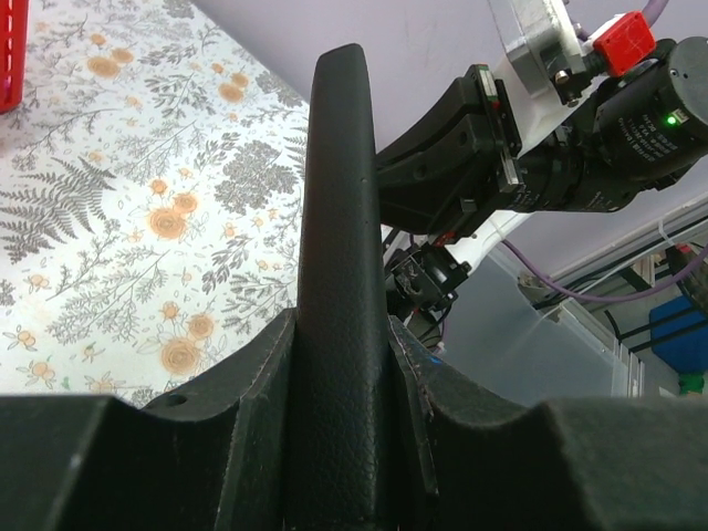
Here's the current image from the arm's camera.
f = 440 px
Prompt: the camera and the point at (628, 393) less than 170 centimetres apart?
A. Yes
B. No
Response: A. Yes

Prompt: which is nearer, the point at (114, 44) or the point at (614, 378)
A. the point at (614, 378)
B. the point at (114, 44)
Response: B. the point at (114, 44)

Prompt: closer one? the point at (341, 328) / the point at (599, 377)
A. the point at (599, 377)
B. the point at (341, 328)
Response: B. the point at (341, 328)

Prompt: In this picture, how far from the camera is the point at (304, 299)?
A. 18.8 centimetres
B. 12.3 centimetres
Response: B. 12.3 centimetres

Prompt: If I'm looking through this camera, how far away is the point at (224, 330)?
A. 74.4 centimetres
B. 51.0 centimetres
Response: B. 51.0 centimetres

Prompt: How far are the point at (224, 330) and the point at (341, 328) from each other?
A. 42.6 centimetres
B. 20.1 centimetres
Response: A. 42.6 centimetres

